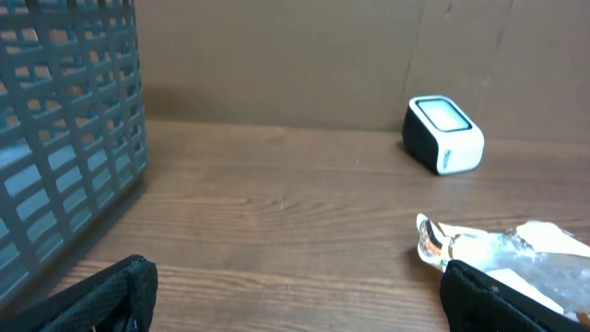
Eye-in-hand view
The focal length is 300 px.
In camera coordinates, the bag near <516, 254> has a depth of 29.6 centimeters.
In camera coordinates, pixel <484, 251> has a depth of 30.5 centimeters.
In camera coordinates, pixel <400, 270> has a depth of 31.0 centimeters.
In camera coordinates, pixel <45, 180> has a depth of 23.6 centimeters.
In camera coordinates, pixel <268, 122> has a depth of 65.2 centimeters.
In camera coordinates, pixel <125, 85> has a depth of 32.4 centimeters.
